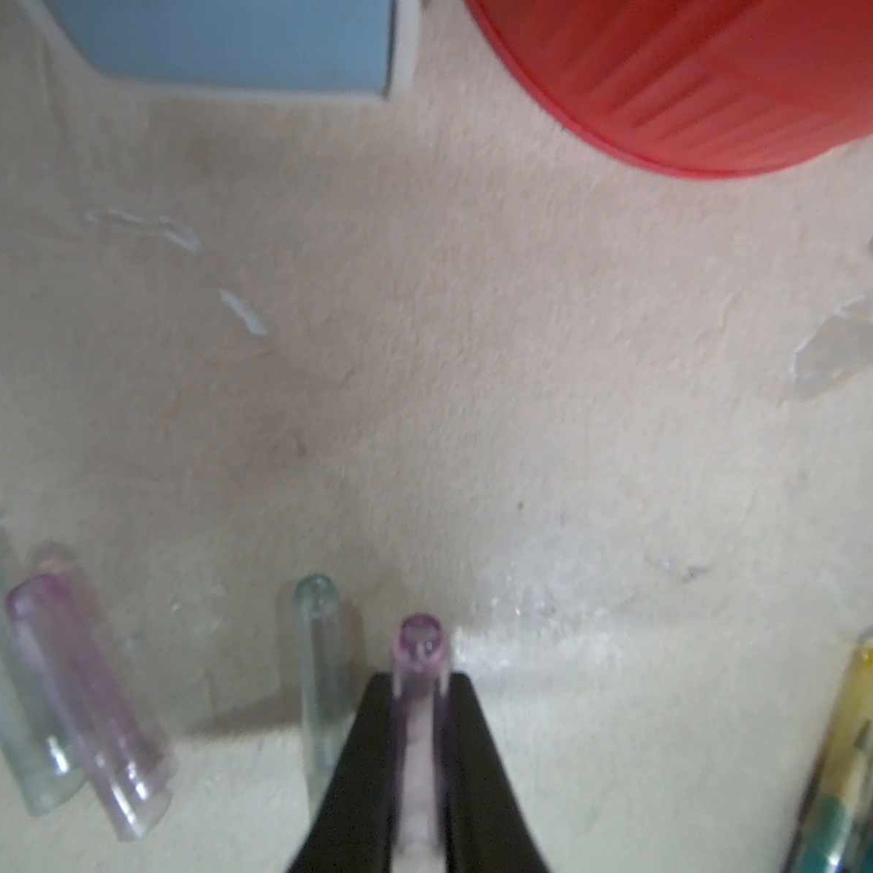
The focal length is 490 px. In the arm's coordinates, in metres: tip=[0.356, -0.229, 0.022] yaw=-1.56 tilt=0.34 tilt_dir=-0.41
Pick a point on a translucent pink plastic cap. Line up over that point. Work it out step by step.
Translucent pink plastic cap: pixel (126, 765)
Where the gripper would land: (424, 684)
Gap right in the picture ≈ -0.057 m
Gap up in the picture ≈ -0.009 m
Picture right, in the arm's axes = (cos(yaw), sin(yaw)) = (cos(-1.56), sin(-1.56)) = (0.011, -1.000)
Picture up, in the arm's axes = (-sin(yaw), cos(yaw)) = (1.000, 0.011)
Move = gap right × picture right + gap up × picture up = -0.057 × (0.011, -1.000) + (-0.009) × (1.000, 0.011) = (-0.010, 0.057) m
Goal = tip + move = (0.356, -0.229) + (-0.010, 0.057) = (0.346, -0.172) m
Distance to move = √((-0.010)² + 0.057²) = 0.058 m
Already lined up (within 0.02 m)? 0.058 ≥ 0.02, so no
